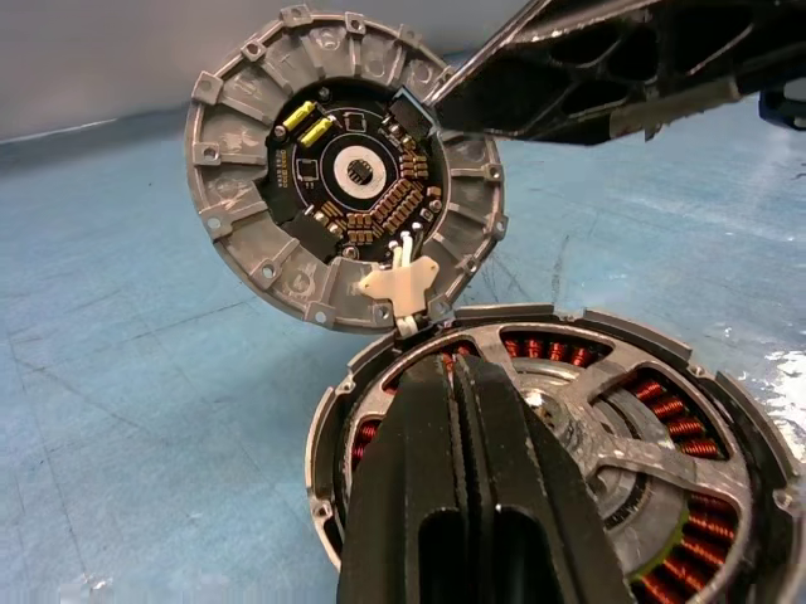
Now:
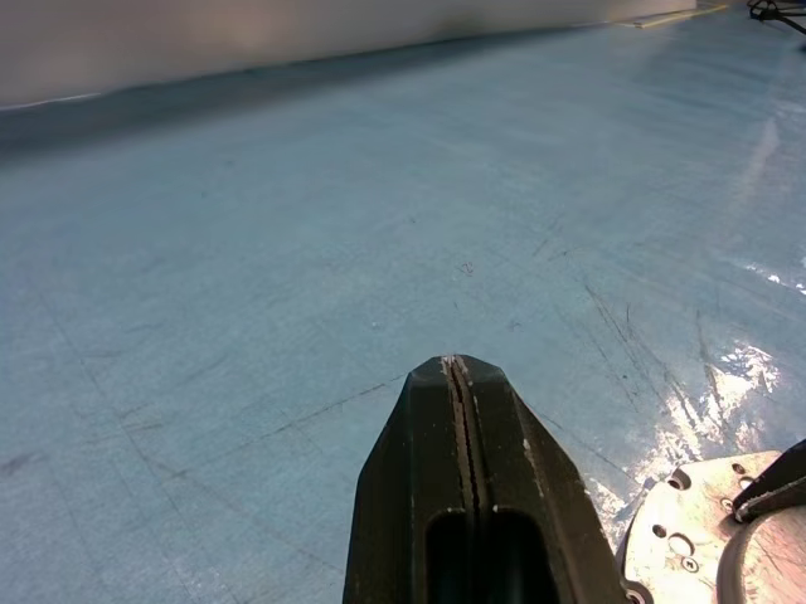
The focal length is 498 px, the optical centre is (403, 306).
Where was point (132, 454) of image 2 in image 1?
[8, 358]
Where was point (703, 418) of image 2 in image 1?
hidden
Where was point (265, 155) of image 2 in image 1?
hidden
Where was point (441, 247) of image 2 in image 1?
hidden
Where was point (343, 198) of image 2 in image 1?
hidden
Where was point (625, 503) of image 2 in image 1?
hidden
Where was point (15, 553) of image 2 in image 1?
out of view
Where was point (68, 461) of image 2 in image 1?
out of view
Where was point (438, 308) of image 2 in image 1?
hidden
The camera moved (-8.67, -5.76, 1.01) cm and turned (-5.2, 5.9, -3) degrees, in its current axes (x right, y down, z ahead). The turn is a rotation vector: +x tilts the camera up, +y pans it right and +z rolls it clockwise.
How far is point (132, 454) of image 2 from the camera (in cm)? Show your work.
Same point in image 1: (8, 358)
Lens distortion: small
With the camera's turn undone = (8, 358) rotated by (5.2, -5.9, 3) degrees = (-83, 291)
Parallax in x = -83 - 132 = -215 px
Pixels from centre = -83 - 403 = -486 px
Depth = (focal length × move right - pixels from centre × move ahead) / parallax = (498 × (-8.67) - (-486) × 1.01) / (-215) = (-4317.66 - (-490.86)) / (-215) = -3826.8 / (-215) = 17.8 cm
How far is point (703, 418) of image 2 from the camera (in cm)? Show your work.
Same point in image 1: hidden, so can't triangulate
Depth ≈ 19.5 cm
